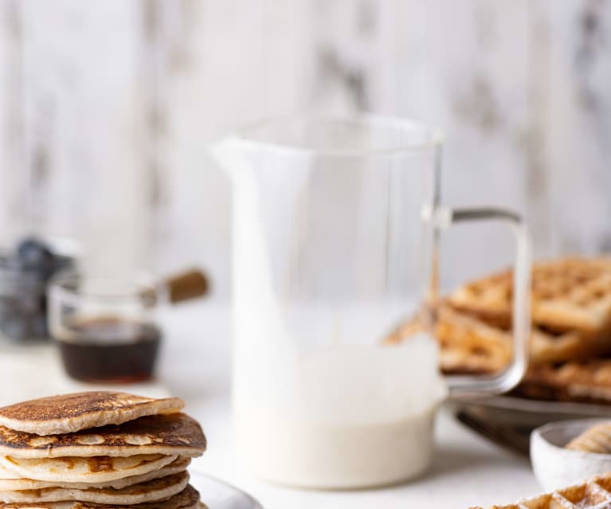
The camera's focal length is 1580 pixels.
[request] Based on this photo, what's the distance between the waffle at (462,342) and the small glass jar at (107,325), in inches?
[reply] 7.2 in
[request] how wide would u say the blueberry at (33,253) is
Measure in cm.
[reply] 1.5 cm
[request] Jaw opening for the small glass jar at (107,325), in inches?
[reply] 2.4 in
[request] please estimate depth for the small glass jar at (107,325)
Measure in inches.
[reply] 31.4 in
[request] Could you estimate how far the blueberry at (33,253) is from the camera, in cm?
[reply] 85.1 cm
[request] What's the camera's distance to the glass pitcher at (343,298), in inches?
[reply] 25.5 in
